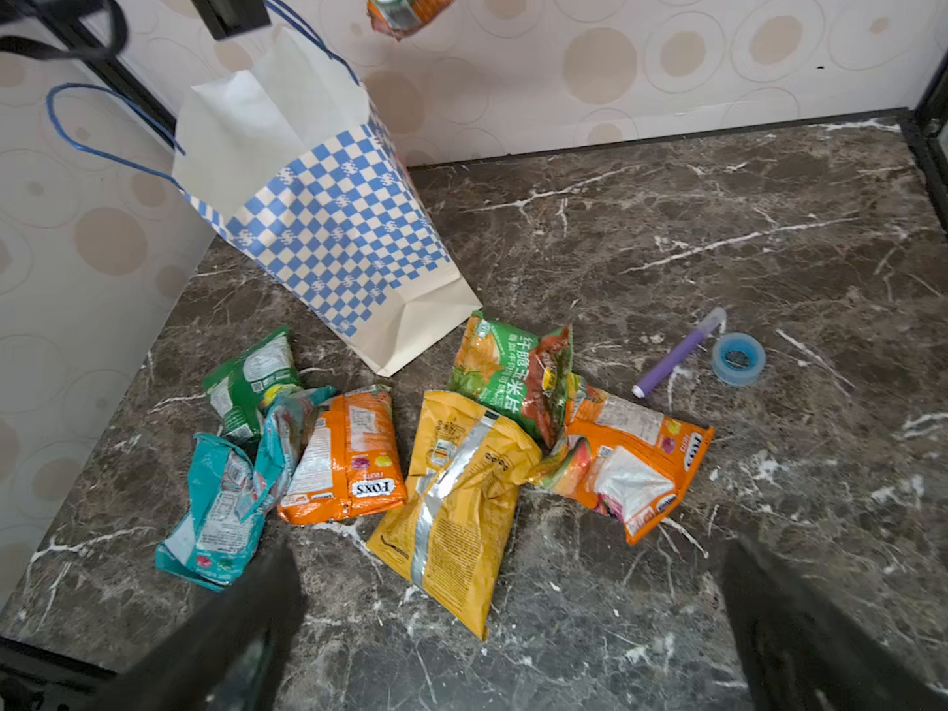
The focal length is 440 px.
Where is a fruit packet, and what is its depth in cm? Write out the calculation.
Position in the image: (510, 372)
Edge pixels: (453, 367), (566, 387)
Size in the image = sqrt((566 - 453)**2 + (387 - 367)**2) = 115 px
True size ~ 13.2 cm
Distance from the camera = focal length * true size / size in the image = 440 * 13.2 / 115 = 50.5 cm
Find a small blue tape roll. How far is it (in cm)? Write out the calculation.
Position in the image: (736, 342)
Edge pixels: (725, 383), (749, 335)
Size in the image = sqrt((749 - 725)**2 + (383 - 335)**2) = 54 px
True size ~ 5.6 cm
Distance from the camera = focal length * true size / size in the image = 440 * 5.6 / 54 = 45.6 cm
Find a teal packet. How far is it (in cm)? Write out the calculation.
Position in the image: (205, 552)
Edge pixels: (191, 504), (262, 529)
Size in the image = sqrt((262 - 191)**2 + (529 - 504)**2) = 75 px
True size ~ 8.3 cm
Distance from the camera = focal length * true size / size in the image = 440 * 8.3 / 75 = 48.7 cm
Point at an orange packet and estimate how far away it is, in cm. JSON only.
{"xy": [348, 478], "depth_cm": 46.3}
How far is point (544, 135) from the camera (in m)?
0.728
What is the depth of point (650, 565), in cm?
40.1
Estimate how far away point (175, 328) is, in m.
0.737
